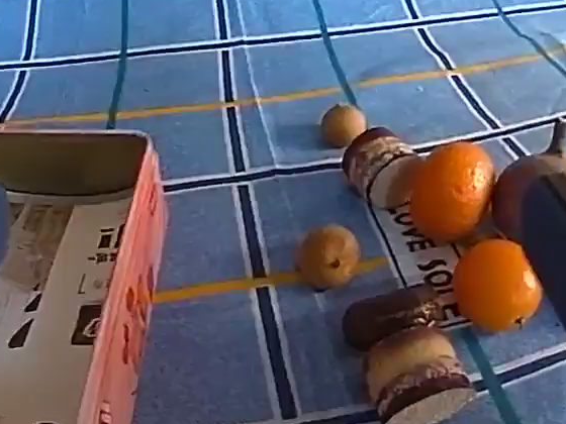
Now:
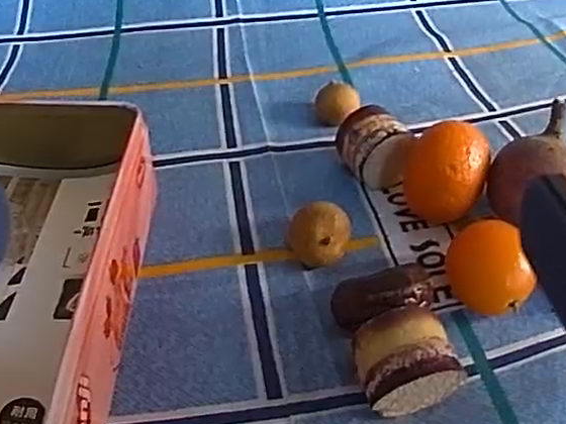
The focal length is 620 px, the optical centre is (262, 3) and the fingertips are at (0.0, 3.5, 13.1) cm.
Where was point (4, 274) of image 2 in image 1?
[18, 298]
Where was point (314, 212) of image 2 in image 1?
[324, 235]
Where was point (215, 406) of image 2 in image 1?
out of view
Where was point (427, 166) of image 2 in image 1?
[432, 186]
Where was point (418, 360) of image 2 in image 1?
[429, 378]
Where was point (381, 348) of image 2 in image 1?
[392, 368]
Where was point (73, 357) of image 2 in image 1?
[94, 385]
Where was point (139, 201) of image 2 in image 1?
[152, 228]
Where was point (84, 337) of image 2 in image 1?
[104, 365]
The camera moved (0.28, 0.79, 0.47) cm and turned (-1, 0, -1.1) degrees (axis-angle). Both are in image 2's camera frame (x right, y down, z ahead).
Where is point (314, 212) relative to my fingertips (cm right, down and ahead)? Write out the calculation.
In image 1: (324, 235)
Lens distortion: too large to triangulate
Depth: about 24.6 cm
Right of the camera: about 2.2 cm
Down from the camera: about 8.7 cm
From the fingertips = (right, down, depth) - fingertips = (2.2, 8.7, 24.6) - (0.0, 3.5, 13.1) = (2.2, 5.2, 11.5) cm
Between the fingers? no
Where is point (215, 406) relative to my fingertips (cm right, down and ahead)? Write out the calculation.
In image 1: out of view, so can't triangulate
Depth: about 18.0 cm
Right of the camera: about -1.6 cm
Down from the camera: about 13.9 cm
From the fingertips = (right, down, depth) - fingertips = (-1.6, 13.9, 18.0) - (0.0, 3.5, 13.1) = (-1.6, 10.4, 4.9) cm
Between the fingers? no
